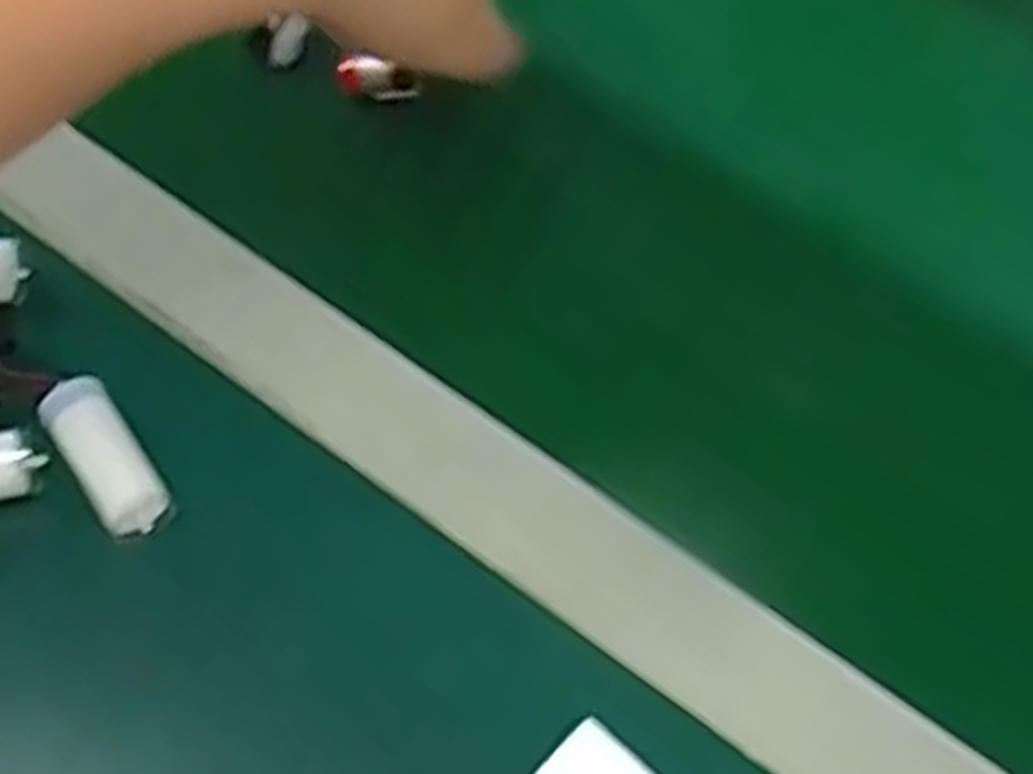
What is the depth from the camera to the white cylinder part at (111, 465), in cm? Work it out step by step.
Opposite edges: (57, 382), (151, 532)
Actual size across the line of sight ~ 5.4 cm
Size in the image = sqrt((151 - 57)**2 + (532 - 382)**2) = 177 px
Focal length ~ 1310 px
Depth = focal length * actual size / size in the image = 1310 * 5.4 / 177 = 40.0 cm
